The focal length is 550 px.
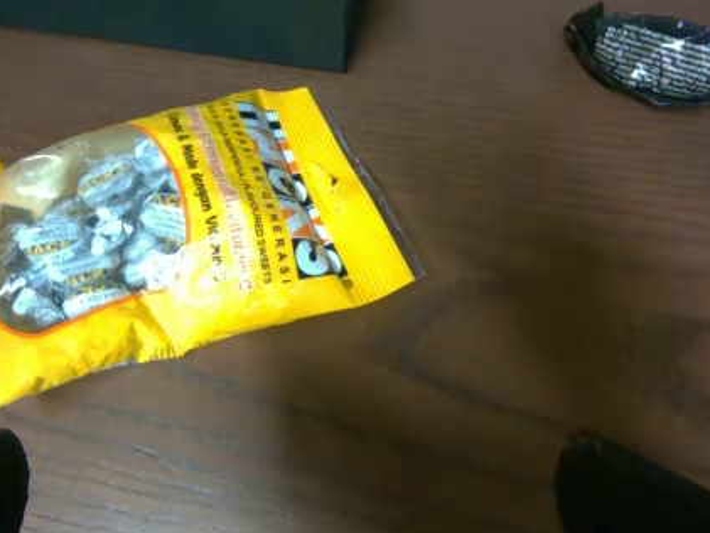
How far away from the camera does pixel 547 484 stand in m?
0.193

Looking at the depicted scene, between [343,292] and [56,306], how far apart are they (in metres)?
0.098

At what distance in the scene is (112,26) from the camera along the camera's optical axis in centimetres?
24.6

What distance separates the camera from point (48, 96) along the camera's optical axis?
24.5cm

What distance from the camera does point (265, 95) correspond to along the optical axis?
0.238m

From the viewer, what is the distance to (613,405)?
0.674 ft

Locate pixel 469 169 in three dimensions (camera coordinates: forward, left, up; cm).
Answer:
(24.1, -4.8, 4.1)

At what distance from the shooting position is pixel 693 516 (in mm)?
72

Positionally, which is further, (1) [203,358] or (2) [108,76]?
(2) [108,76]

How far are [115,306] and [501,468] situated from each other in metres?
0.144

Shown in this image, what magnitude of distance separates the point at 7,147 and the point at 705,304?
0.981ft

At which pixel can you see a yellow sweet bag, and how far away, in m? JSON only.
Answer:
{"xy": [159, 240], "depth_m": 0.182}

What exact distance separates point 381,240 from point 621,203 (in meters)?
0.102

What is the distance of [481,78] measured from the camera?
0.854 ft

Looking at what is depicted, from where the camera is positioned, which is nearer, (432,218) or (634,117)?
(432,218)

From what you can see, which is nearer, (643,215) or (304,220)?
(304,220)

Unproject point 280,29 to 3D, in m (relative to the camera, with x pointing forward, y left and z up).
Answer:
(0.236, 0.033, 0.103)

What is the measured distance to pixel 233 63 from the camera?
258 millimetres

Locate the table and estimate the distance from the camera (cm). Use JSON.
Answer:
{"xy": [515, 360], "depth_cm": 21.0}
